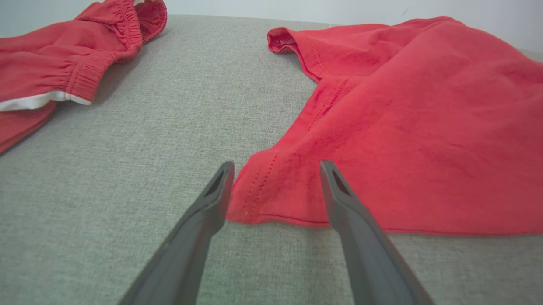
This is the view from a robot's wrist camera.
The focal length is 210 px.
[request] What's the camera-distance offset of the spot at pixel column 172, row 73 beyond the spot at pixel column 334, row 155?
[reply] around 6.3 centimetres
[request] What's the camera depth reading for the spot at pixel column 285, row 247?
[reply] around 11.2 centimetres
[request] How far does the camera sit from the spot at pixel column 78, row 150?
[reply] around 14.8 centimetres
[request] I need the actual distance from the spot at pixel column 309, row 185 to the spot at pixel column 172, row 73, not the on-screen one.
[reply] around 17.4 centimetres
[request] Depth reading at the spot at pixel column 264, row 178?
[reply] around 12.4 centimetres
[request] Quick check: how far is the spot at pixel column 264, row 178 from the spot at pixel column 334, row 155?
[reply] around 5.4 centimetres
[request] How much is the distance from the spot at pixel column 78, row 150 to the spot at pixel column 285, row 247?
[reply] around 16.1 centimetres
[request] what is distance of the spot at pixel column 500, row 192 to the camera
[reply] around 12.9 centimetres
